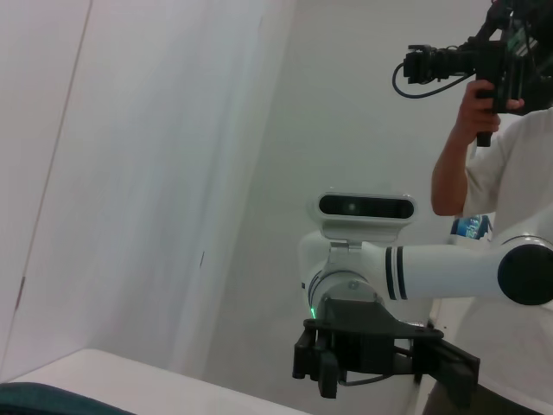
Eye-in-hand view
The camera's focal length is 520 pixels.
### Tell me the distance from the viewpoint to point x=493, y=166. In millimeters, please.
1045 millimeters

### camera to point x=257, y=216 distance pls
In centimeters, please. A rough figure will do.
181 centimeters

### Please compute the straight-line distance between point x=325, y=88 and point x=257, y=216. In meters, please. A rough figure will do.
0.49 meters

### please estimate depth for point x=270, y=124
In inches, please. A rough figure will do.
71 inches

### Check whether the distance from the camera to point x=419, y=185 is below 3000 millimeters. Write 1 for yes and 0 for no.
1

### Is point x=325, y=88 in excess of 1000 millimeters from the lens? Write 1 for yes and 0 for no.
1

